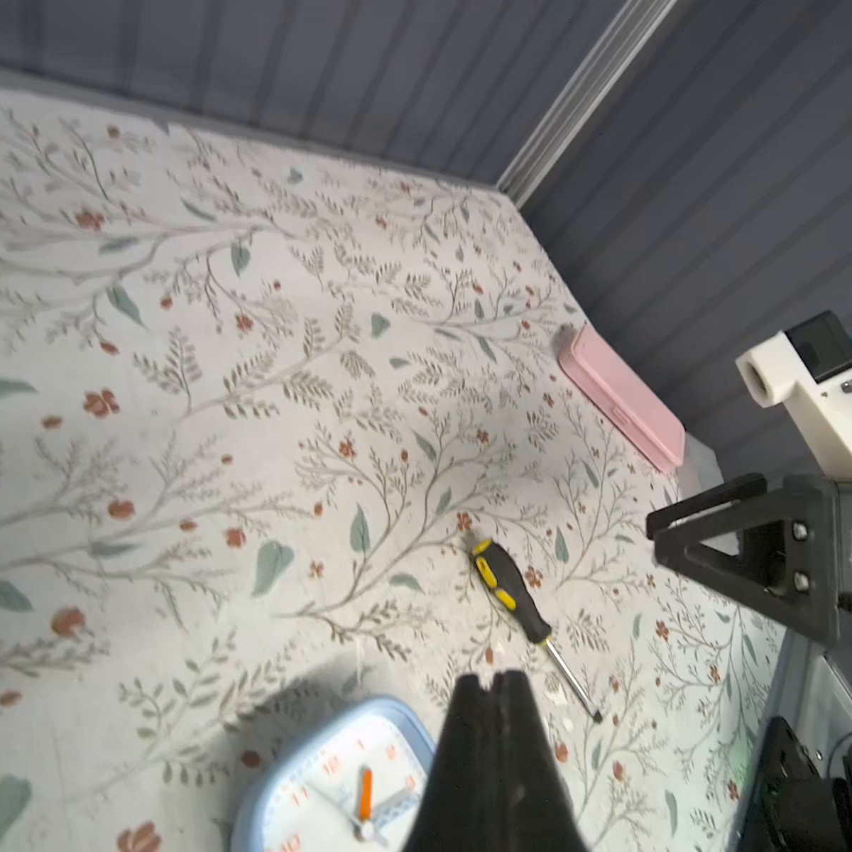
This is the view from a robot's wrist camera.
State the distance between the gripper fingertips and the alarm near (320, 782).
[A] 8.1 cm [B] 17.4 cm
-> B
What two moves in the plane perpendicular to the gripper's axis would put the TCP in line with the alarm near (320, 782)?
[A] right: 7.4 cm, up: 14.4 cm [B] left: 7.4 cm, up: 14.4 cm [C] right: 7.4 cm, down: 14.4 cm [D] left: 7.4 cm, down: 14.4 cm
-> D
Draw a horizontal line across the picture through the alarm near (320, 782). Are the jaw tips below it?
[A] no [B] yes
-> A
